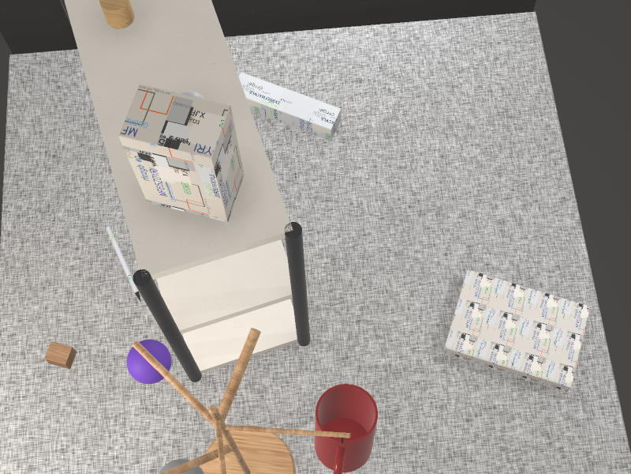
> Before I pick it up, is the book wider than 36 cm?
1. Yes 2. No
2
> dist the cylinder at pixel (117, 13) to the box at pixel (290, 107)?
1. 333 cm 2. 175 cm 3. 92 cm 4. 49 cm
4
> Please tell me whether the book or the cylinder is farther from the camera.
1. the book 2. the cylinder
1
